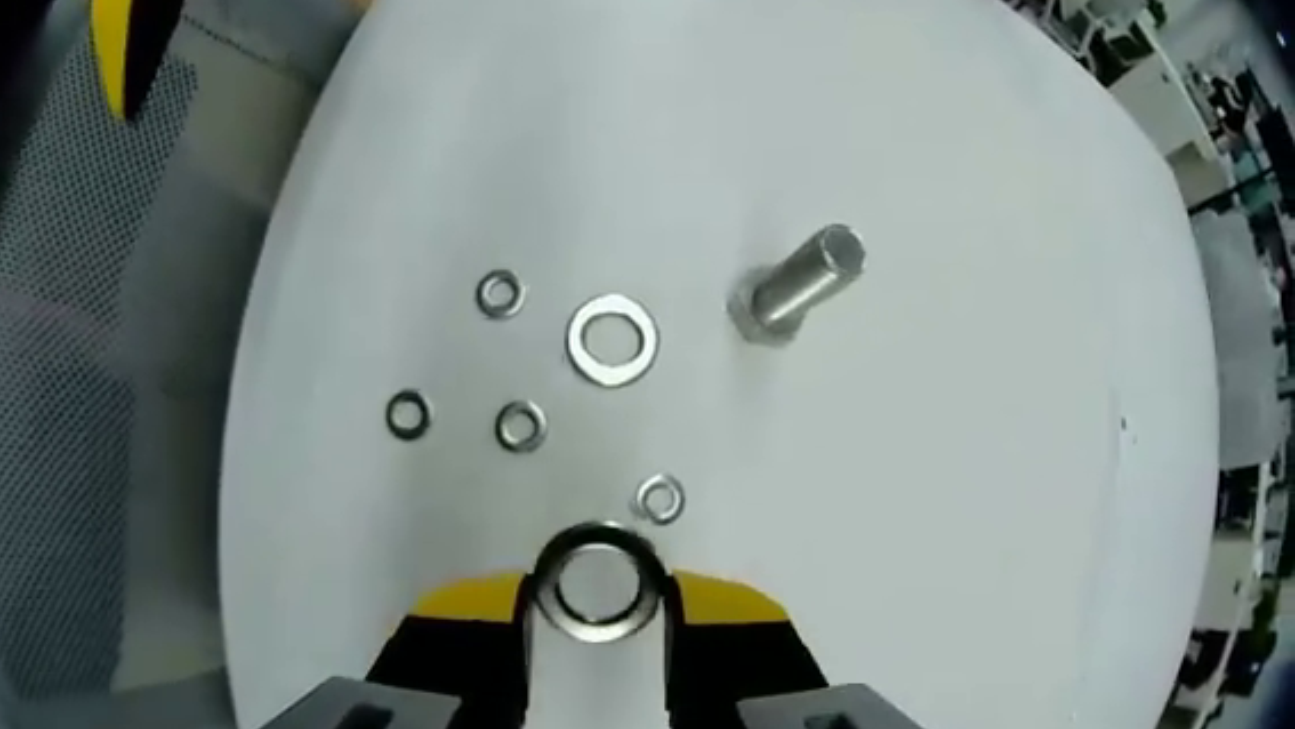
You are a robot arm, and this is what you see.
### Along the viewing direction, how far away is the small washer at (613, 302)? No need to be exact.
Approximately 190 millimetres

### Planning a pinch grasp on the small washer at (613, 302): how wide is it? No need to be exact.
Approximately 35 millimetres

